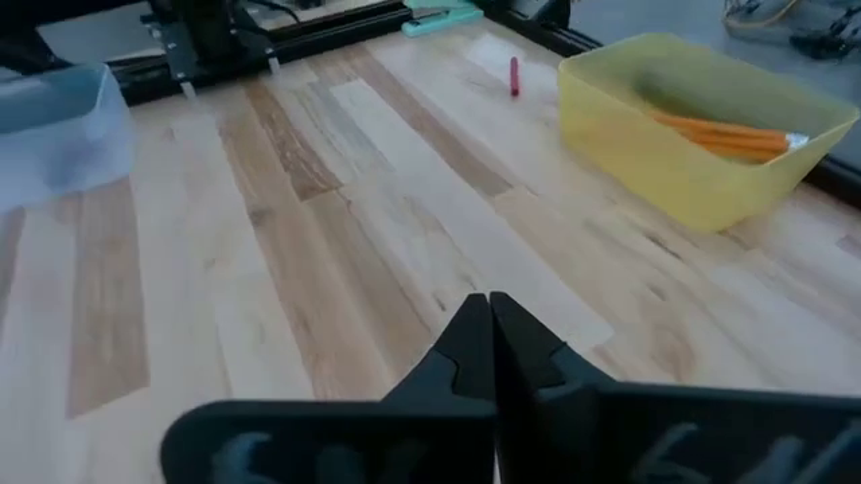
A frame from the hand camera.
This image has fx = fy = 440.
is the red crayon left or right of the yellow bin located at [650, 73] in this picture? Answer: Left
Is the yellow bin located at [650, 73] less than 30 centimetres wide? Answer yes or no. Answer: Yes
